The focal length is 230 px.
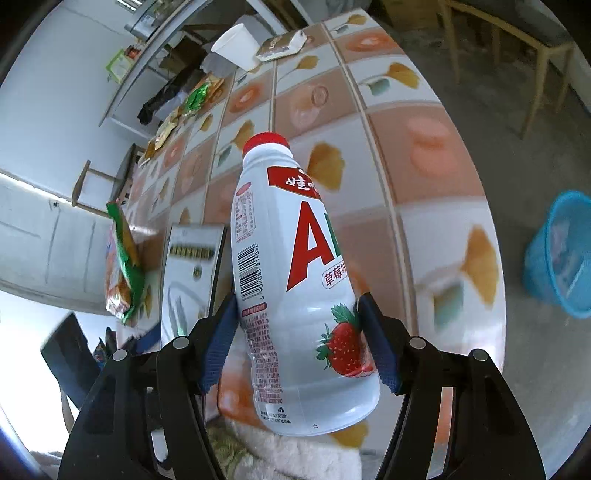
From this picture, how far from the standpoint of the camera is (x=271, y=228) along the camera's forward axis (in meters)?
0.103

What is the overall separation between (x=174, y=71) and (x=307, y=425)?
2011 mm

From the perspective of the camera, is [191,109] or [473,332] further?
[191,109]

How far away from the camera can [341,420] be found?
0.240ft

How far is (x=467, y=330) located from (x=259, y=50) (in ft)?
1.390

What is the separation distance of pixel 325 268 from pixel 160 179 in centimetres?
40.3

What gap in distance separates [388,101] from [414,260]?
13.4 centimetres

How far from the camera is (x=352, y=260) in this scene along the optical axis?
140 millimetres

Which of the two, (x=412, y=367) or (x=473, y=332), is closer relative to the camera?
(x=412, y=367)

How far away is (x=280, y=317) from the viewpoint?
8.7cm

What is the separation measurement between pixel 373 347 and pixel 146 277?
1.131 ft

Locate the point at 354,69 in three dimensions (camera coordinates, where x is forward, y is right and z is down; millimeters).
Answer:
(184, 55, -182)

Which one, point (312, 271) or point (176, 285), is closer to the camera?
point (312, 271)

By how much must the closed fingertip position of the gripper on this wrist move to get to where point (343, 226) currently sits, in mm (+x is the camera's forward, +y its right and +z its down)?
(20, 27, -47)

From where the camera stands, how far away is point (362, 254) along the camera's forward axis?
13.8 centimetres

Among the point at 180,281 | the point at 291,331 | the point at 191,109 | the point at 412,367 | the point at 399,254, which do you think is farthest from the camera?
the point at 191,109

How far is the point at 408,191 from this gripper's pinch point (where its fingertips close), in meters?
0.096

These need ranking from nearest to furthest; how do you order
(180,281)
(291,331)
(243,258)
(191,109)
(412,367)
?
(412,367) < (291,331) < (243,258) < (180,281) < (191,109)

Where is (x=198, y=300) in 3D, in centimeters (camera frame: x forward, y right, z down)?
(15.9, -8.0, 4.5)

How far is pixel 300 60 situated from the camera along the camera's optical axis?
0.237 meters

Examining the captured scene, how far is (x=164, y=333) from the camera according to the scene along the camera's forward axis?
6.81 inches

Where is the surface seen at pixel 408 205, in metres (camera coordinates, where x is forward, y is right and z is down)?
(0.130, 0.066, -0.023)

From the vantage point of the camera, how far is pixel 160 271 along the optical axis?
268 mm

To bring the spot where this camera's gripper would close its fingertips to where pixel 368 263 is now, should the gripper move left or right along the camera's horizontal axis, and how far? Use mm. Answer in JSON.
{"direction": "right", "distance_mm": 39}

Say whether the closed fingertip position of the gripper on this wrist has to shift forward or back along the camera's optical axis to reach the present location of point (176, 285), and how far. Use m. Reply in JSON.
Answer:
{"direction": "forward", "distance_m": 0.048}

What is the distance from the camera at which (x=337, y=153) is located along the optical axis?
0.167m

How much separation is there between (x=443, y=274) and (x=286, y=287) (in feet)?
0.288
